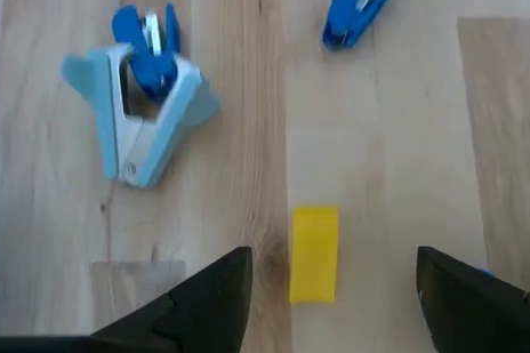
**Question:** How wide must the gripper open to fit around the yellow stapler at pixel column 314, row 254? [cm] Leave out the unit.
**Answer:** 1.8

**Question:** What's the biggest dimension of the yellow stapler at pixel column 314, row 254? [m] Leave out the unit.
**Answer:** 0.037

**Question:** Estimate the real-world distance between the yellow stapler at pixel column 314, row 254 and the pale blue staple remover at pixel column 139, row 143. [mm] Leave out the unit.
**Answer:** 82

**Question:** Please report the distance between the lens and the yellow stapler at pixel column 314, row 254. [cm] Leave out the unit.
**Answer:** 13.9

